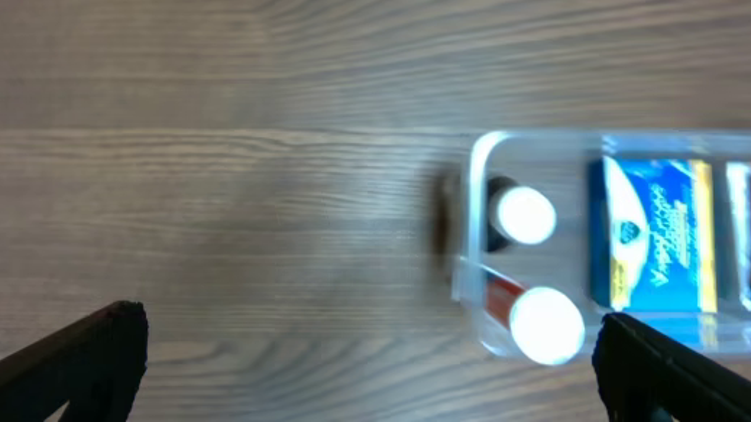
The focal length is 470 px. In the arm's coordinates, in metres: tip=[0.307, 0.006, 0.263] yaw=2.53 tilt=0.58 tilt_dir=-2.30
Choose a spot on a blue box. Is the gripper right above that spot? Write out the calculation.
Blue box: at (651, 236)
Spot straight below the gripper: (339, 249)
Offset right in the picture ≈ 0.230 m
Offset up in the picture ≈ 0.012 m
Picture right, in the arm's axes = (cos(yaw), sin(yaw)) = (cos(2.53), sin(2.53)) = (-0.819, 0.574)
Picture up, in the arm's axes = (-sin(yaw), cos(yaw)) = (-0.574, -0.819)
Move = offset right * picture right + offset up * picture up = 0.230 * (-0.819, 0.574) + 0.012 * (-0.574, -0.819) = (-0.195, 0.122) m
Goal = tip + move = (0.307, 0.006) + (-0.195, 0.122) = (0.112, 0.128) m
Length of the move = sqrt((-0.195)^2 + 0.122^2) = 0.230 m
Lined up (within 0.02 m)? 0.230 >= 0.02, so no
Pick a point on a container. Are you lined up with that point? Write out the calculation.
Container: at (543, 156)
Spot straight below the gripper: (339, 249)
Offset right in the picture ≈ 0.163 m
Offset up in the picture ≈ 0.075 m
Picture right, in the arm's axes = (cos(yaw), sin(yaw)) = (cos(2.53), sin(2.53)) = (-0.819, 0.574)
Picture up, in the arm's axes = (-sin(yaw), cos(yaw)) = (-0.574, -0.819)
Move = offset right * picture right + offset up * picture up = 0.163 * (-0.819, 0.574) + 0.075 * (-0.574, -0.819) = (-0.177, 0.032) m
Goal = tip + move = (0.307, 0.006) + (-0.177, 0.032) = (0.130, 0.038) m
Length of the move = sqrt((-0.177)^2 + 0.032^2) = 0.180 m
Lined up (within 0.02 m)? 0.180 >= 0.02, so no
